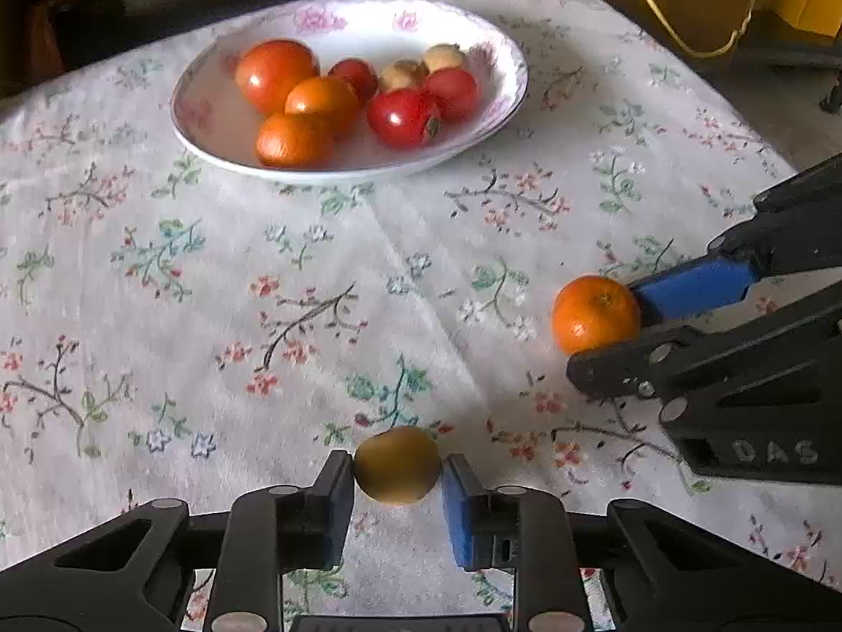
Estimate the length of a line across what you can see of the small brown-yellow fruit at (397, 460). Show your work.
True size ≈ 2.3 cm
Endpoints: (397, 426), (397, 504)
Size in the image = 504 - 426 = 78 px
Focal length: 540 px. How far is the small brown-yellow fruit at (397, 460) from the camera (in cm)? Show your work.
Depth = focal length · true size / size in the image = 540 · 2.3 / 78 = 15.9 cm
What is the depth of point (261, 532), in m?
0.088
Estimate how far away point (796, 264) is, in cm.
13.7
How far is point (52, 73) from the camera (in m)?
0.353
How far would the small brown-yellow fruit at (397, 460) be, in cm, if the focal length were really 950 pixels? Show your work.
Depth = focal length · true size / size in the image = 950 · 2.3 / 78 = 28.0 cm
